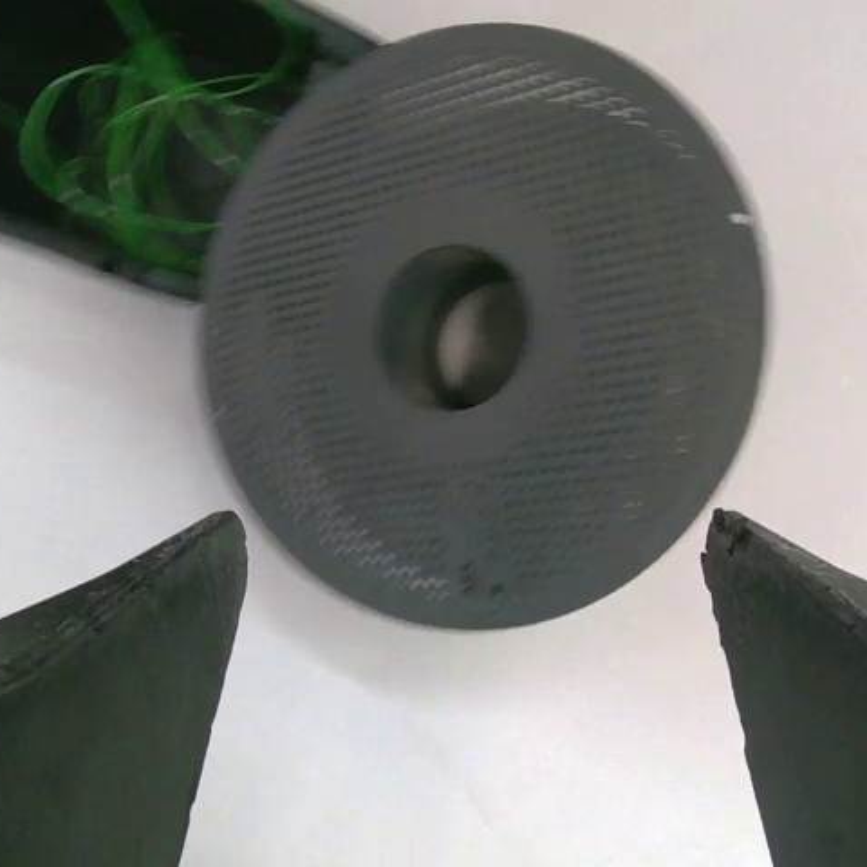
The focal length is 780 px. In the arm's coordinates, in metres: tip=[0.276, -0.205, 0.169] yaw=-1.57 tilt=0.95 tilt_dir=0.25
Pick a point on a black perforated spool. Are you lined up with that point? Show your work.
Black perforated spool: pixel (497, 145)
Where the gripper would land if lowered straight down: (583, 499)
Gap right in the image: about -0.026 m
Gap up in the image: about 0.114 m
Image right, in the arm's axes = (cos(yaw), sin(yaw)) = (cos(-1.57), sin(-1.57)) = (0.001, -1.000)
Image up, in the arm's axes = (-sin(yaw), cos(yaw)) = (1.000, 0.001)
Move = gap right * image right + gap up * image up = -0.026 * (0.001, -1.000) + 0.114 * (1.000, 0.001) = (0.114, 0.026) m
Target = tip + move = (0.276, -0.205) + (0.114, 0.026) = (0.390, -0.179) m
Length of the move = sqrt(0.114^2 + 0.026^2) = 0.117 m
Lined up (within 0.02 m)? 0.117 >= 0.02, so no
